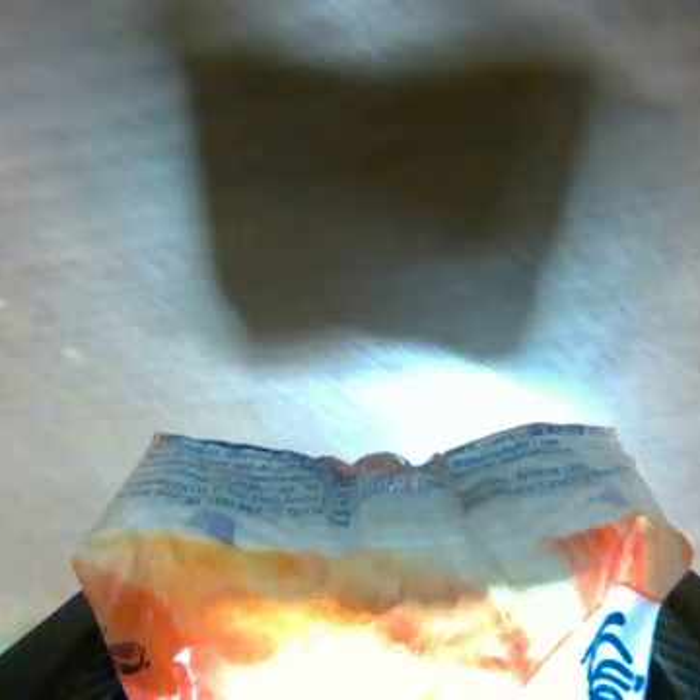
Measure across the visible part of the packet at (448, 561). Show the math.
True size ≈ 6.7 cm
Edge pixels: (72, 561), (689, 561)
Size in pixels = 689 − 72 = 617 px
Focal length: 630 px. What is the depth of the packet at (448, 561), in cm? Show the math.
Distance = focal length × true size ÷ size in pixels = 630 × 6.7 ÷ 617 = 6.8 cm
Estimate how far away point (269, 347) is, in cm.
11.7
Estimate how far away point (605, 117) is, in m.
0.084
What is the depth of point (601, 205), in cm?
9.4
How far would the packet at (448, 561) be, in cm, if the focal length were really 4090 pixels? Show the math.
Distance = focal length × true size ÷ size in pixels = 4090 × 6.7 ÷ 617 = 44.4 cm
